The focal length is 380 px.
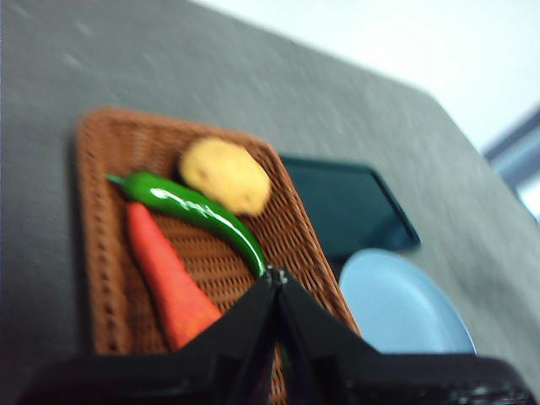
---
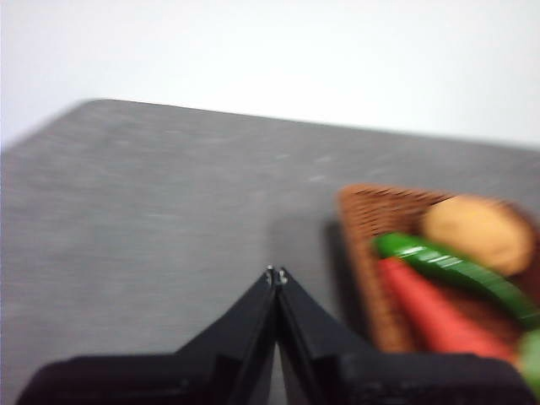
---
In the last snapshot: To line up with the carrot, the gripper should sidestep right.
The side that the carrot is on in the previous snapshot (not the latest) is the left.
